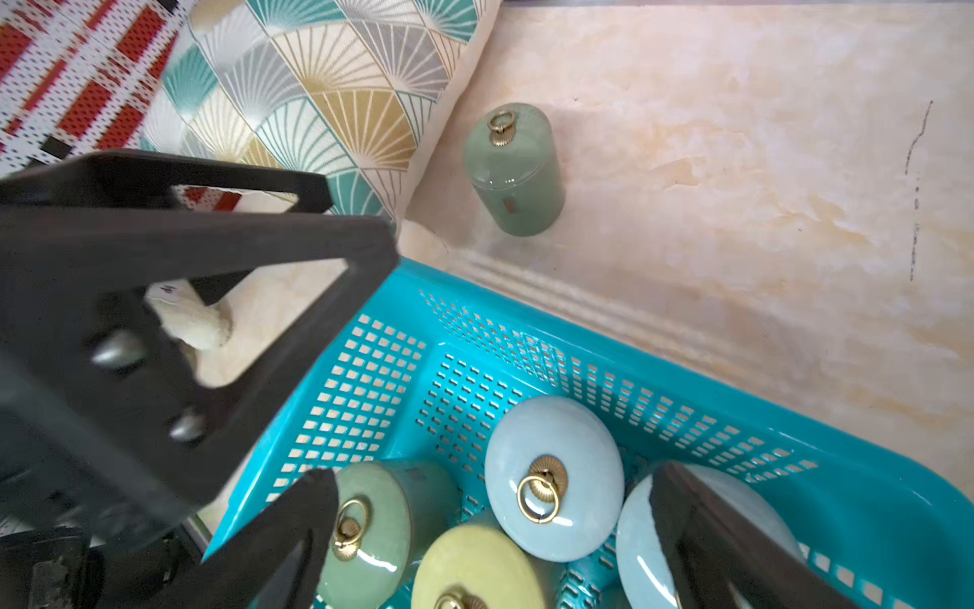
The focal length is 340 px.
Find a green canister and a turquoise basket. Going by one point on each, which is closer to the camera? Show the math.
Green canister: pixel (509, 150), depth ≈ 28.1 cm
Turquoise basket: pixel (444, 351), depth ≈ 34.0 cm
Comparison: 28.1 < 34.0
Closer: green canister
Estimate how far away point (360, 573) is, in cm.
20.9
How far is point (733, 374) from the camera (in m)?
0.259
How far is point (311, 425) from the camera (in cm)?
27.1
